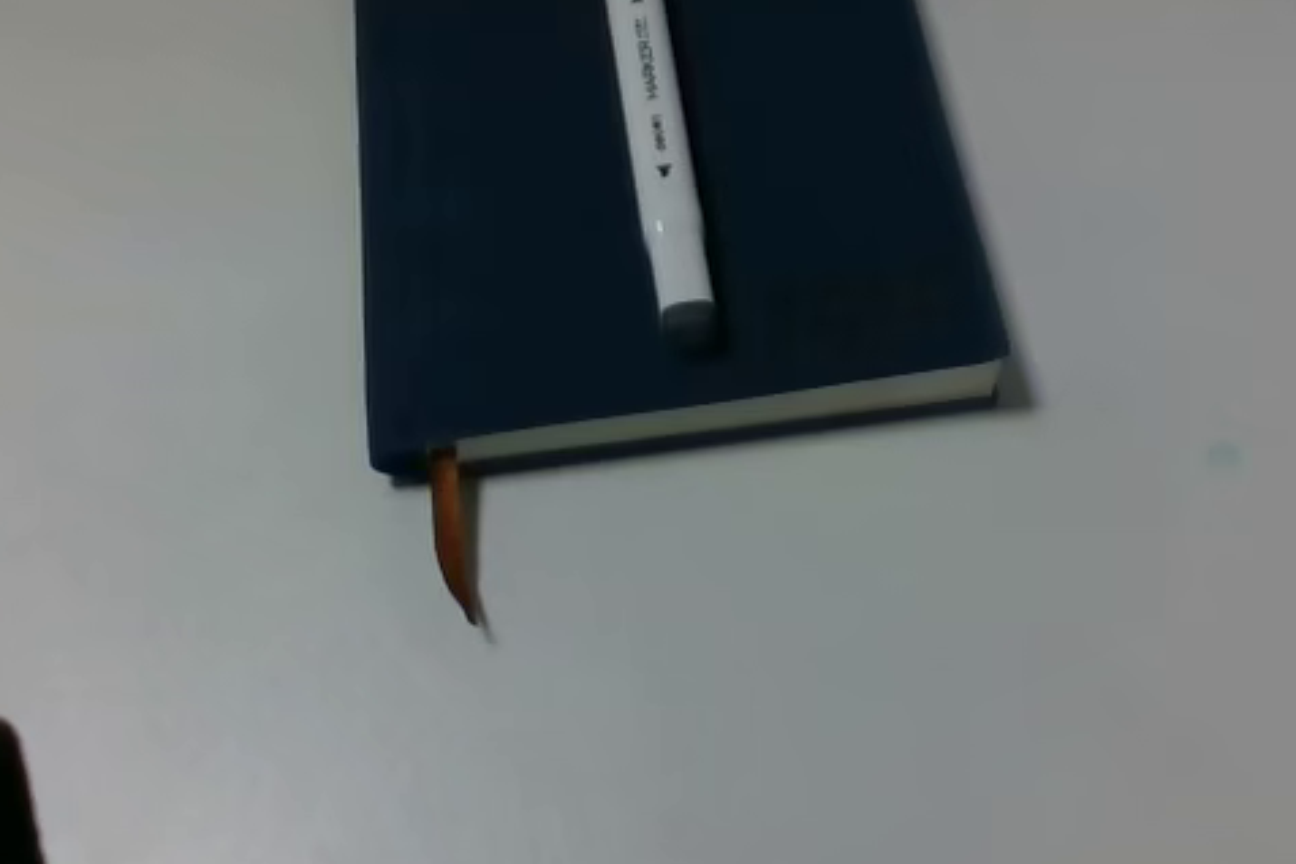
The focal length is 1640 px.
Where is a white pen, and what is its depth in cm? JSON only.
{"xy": [664, 186], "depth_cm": 40.9}
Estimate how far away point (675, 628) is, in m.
0.38
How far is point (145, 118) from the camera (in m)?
0.48
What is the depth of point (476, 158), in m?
0.44
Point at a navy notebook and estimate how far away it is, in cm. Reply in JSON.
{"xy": [514, 338], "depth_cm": 40.4}
